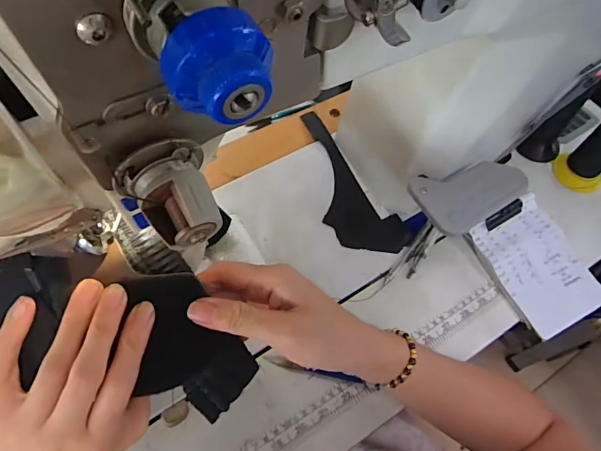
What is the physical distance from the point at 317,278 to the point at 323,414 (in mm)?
139

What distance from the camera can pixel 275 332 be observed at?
24.4 centimetres

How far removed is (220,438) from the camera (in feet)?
1.268

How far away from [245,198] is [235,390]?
23.9 cm

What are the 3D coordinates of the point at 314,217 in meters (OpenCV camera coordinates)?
(0.017, -0.010, 0.480)

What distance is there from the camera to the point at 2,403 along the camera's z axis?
23.5 cm

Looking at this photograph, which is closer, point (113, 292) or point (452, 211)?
point (113, 292)

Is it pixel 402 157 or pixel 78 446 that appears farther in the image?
pixel 402 157

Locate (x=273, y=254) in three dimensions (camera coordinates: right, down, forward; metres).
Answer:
(-0.029, 0.031, 0.460)

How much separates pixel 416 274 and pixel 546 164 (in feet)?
0.859

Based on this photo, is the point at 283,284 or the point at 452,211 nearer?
the point at 283,284

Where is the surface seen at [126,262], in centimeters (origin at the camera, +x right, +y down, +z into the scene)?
(-10.0, 2.1, 25.0)

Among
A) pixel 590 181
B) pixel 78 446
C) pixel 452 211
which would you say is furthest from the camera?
pixel 590 181

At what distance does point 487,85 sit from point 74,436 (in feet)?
1.086

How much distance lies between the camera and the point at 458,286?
45.8 centimetres

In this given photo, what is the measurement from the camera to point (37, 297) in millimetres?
244

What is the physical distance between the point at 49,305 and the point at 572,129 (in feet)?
2.212

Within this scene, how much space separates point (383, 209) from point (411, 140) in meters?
0.133

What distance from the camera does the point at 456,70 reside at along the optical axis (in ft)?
0.952

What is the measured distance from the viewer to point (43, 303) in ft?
0.805

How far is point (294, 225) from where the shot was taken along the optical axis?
1.555 ft

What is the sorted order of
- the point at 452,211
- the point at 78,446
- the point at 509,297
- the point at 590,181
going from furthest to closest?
the point at 590,181, the point at 509,297, the point at 452,211, the point at 78,446

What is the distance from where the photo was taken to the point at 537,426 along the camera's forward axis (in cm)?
34.2
